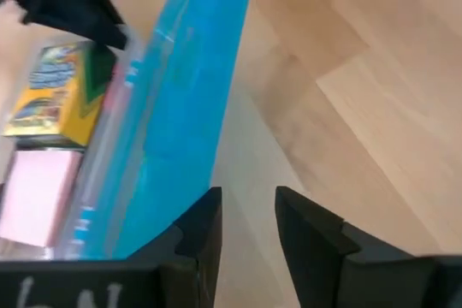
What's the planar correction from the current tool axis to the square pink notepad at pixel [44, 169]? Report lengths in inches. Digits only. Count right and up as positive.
-6.2, -1.3
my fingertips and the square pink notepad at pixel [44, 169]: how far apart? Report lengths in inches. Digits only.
7.6
